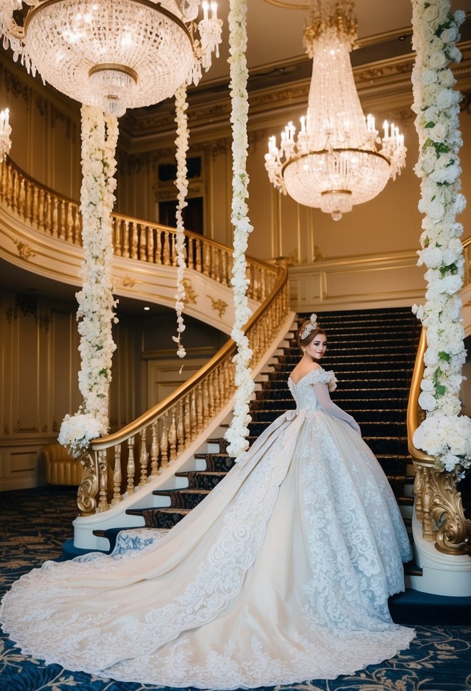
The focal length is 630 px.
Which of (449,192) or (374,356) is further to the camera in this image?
(374,356)

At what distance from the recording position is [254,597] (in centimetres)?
311

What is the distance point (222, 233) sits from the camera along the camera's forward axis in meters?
12.7

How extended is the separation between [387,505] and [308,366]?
1008mm

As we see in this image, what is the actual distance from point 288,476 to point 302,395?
2.47ft

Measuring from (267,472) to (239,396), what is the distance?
557 mm

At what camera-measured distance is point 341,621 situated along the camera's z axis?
10.3ft

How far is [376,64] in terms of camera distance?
11279 millimetres

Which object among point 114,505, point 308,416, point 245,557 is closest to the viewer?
point 245,557

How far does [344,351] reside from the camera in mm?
8837

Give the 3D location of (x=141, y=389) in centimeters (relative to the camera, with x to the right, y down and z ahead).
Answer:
(-195, 91, 1300)

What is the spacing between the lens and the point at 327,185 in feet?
24.0

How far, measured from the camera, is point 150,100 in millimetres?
4265

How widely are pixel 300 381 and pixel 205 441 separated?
227 cm

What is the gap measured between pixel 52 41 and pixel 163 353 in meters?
9.26

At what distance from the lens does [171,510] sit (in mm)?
5244

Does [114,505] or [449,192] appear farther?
[114,505]

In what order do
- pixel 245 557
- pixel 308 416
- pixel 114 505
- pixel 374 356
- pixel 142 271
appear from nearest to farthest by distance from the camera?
pixel 245 557
pixel 308 416
pixel 114 505
pixel 374 356
pixel 142 271

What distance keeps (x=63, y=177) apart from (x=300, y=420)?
889cm

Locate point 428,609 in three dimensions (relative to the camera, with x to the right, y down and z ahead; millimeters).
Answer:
(1057, 1447, 3460)

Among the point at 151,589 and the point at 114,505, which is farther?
the point at 114,505

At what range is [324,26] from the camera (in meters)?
7.55

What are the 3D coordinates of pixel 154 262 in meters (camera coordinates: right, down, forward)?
(-1.30, -1.34, 10.07)
